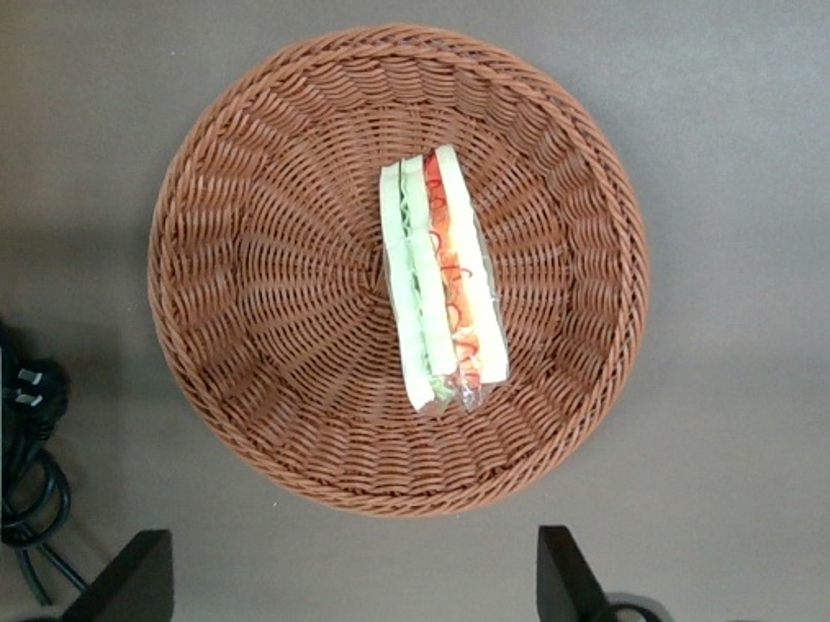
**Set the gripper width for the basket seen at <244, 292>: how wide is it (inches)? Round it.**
11 inches.

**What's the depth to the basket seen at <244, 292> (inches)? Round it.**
16 inches.

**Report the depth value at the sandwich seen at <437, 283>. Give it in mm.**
315 millimeters.

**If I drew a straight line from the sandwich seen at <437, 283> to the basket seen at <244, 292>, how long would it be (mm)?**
164 millimeters.

